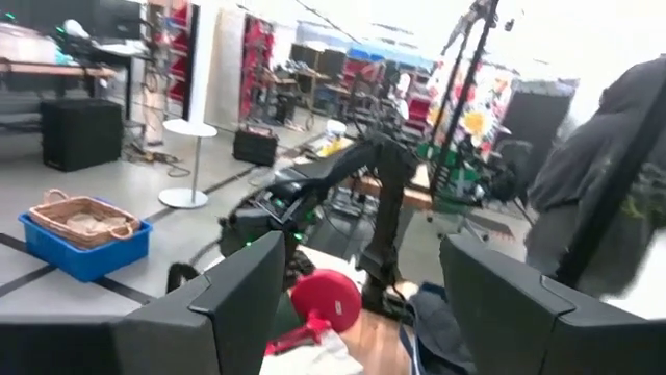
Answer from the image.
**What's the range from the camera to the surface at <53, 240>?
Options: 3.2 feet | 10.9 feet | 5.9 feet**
5.9 feet

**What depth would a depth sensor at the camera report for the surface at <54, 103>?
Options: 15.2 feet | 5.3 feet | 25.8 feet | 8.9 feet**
8.9 feet

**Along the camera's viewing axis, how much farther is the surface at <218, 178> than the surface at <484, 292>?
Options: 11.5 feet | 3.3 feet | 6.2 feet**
11.5 feet

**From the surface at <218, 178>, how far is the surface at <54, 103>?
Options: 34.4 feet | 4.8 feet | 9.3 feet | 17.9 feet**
4.8 feet

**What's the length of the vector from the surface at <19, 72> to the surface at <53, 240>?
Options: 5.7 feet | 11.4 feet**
5.7 feet

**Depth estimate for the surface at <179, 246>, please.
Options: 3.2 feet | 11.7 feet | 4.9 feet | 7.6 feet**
7.6 feet

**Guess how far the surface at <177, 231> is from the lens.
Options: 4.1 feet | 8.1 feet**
8.1 feet

